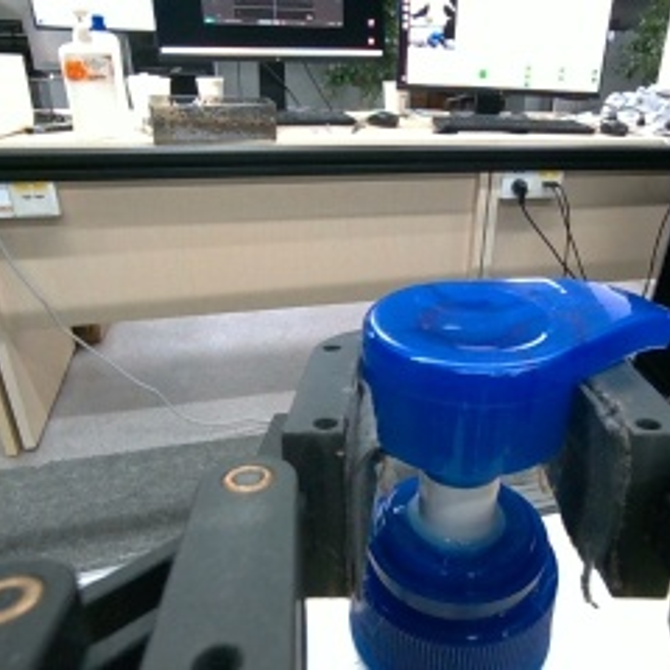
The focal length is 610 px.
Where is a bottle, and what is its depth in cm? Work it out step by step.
Position in the image: (90, 62)
Edges: (66, 78), (118, 70)
Size in the image = √((118 - 66)² + (78 - 70)²) = 53 px
Real size ≈ 10.2 cm
Depth = focal length × real size / size in the image = 610 × 10.2 / 53 = 117.4 cm
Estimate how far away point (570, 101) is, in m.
1.833
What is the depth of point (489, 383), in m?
0.082
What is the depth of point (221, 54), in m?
1.619
